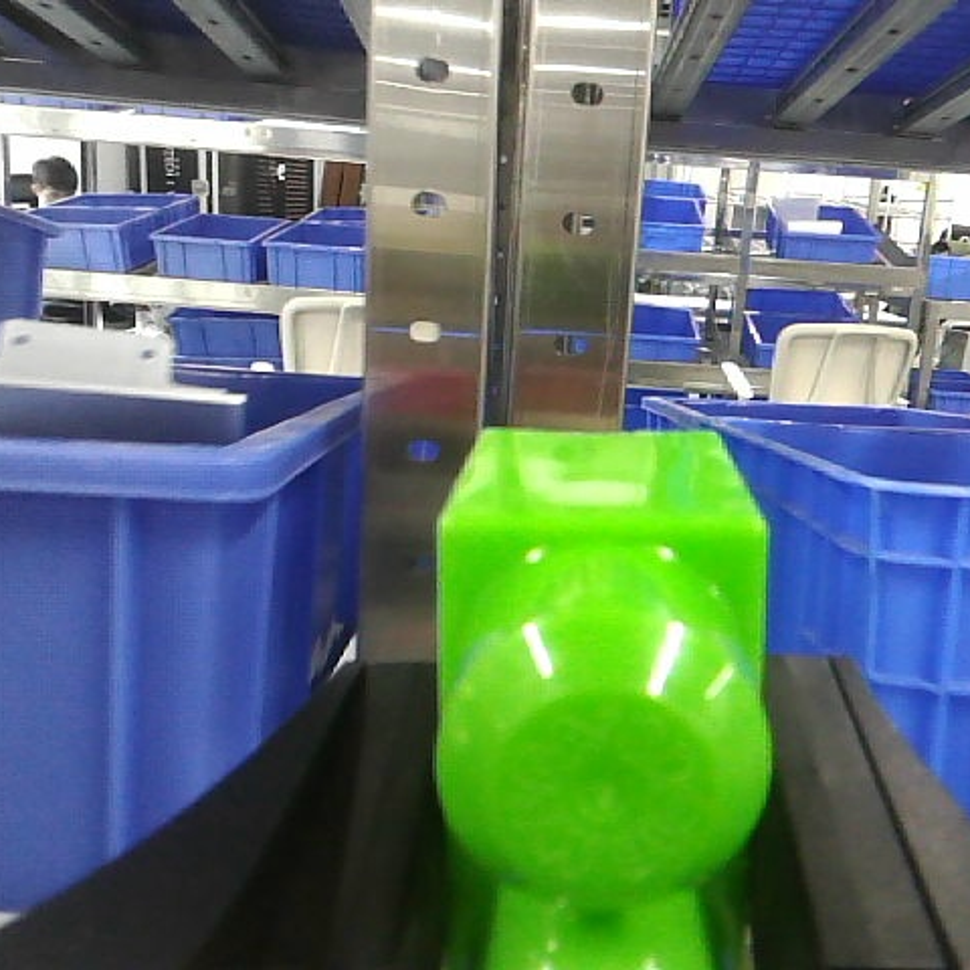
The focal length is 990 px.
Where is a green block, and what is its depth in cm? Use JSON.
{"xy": [603, 585], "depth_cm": 8.5}
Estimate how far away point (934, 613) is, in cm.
37.4
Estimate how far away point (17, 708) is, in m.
0.313
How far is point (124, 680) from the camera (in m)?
0.309
